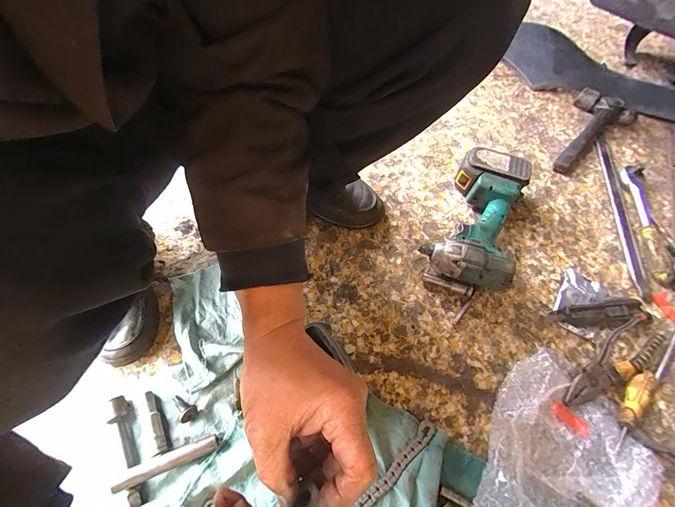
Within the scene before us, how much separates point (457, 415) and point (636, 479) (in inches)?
8.64

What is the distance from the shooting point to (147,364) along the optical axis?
447 mm

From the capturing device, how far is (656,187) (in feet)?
2.195

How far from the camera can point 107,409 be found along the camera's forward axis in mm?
409

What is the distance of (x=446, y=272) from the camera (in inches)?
19.98

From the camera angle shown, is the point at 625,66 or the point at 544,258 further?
the point at 625,66

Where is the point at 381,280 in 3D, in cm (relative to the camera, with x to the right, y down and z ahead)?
(7.3, 4.3, 52.6)

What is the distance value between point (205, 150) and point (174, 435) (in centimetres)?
36.7

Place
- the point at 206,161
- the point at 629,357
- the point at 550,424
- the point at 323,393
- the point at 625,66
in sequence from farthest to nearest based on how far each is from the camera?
the point at 625,66 → the point at 629,357 → the point at 550,424 → the point at 206,161 → the point at 323,393

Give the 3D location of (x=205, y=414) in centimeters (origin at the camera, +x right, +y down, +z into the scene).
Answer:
(-17.2, 21.0, 41.9)

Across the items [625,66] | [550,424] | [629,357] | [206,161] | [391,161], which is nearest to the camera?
[206,161]

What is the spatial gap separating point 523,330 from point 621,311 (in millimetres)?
162

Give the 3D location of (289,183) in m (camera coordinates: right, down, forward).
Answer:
(-0.036, -0.053, 0.244)

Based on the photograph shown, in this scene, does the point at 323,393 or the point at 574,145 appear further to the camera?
the point at 574,145

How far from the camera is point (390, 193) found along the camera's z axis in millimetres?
611

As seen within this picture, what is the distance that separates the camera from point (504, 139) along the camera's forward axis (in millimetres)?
692

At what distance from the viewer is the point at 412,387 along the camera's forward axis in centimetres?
45.2

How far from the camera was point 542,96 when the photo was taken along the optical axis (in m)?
0.761

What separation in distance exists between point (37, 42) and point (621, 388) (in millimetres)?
684

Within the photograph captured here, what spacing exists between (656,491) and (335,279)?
0.491 metres

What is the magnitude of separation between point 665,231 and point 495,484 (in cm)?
58.0

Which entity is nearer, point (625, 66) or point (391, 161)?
point (391, 161)

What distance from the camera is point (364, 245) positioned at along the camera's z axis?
1.819 ft
